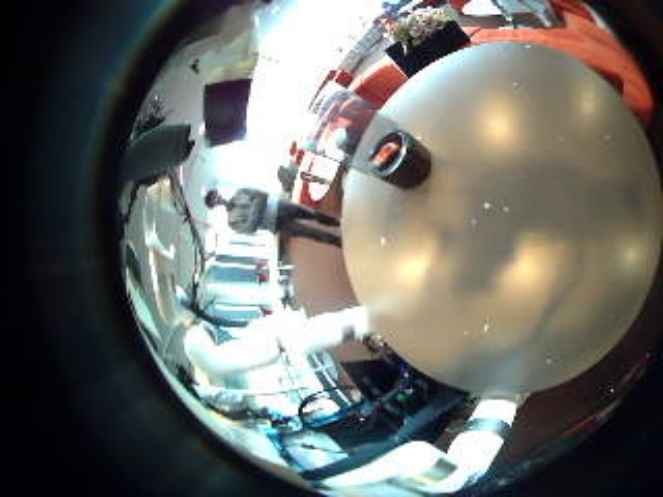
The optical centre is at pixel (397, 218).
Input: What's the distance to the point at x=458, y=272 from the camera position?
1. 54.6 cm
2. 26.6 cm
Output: 2
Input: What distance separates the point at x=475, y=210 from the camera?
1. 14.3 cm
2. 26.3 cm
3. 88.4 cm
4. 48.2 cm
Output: 2
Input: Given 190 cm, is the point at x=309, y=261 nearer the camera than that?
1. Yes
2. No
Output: 2
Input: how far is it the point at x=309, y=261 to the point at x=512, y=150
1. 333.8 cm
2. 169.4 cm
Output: 1
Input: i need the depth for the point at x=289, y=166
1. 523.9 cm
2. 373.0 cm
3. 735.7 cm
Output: 2
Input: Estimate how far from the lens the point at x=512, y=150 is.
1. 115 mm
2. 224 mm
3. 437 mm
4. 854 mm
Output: 2
